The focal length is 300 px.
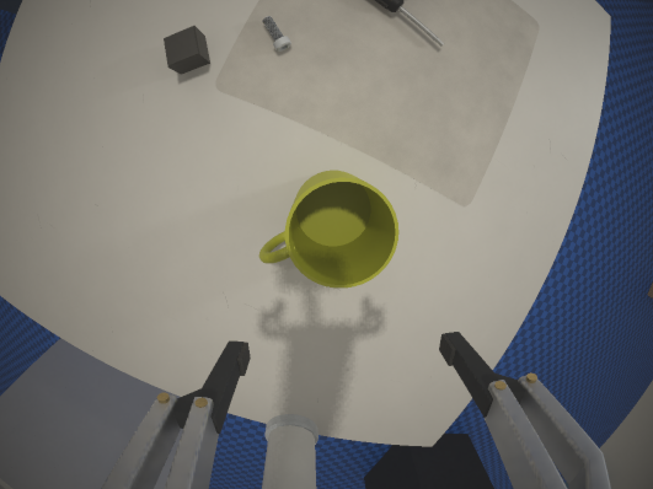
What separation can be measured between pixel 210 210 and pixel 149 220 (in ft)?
0.290

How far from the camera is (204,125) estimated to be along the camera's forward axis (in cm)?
30.8

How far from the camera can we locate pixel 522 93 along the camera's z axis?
306mm

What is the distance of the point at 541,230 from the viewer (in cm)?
36.3

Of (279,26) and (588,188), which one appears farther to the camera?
(588,188)

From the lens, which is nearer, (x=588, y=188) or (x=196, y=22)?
(x=196, y=22)

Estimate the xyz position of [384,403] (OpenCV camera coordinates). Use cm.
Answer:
(9.4, 25.9, 43.8)

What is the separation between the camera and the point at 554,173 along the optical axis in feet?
1.111

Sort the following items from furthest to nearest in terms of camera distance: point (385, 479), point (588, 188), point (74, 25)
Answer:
point (385, 479)
point (588, 188)
point (74, 25)

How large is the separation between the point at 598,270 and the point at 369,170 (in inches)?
71.95

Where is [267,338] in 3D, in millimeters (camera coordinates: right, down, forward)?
(-80, 128, 391)

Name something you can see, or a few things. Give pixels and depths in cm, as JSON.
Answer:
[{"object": "screwdriver", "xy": [390, 0], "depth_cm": 25.2}, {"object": "mug", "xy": [337, 231], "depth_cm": 34.7}, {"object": "cube", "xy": [186, 50], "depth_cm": 24.6}, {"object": "bolt", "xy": [277, 35], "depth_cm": 26.8}]

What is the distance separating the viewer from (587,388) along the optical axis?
1.598 meters

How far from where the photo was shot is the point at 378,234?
293 mm

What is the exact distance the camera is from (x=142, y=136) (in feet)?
1.001

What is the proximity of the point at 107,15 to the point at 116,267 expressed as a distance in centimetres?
36.0

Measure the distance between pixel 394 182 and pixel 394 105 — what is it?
9.0cm

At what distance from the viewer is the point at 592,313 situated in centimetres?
135.4
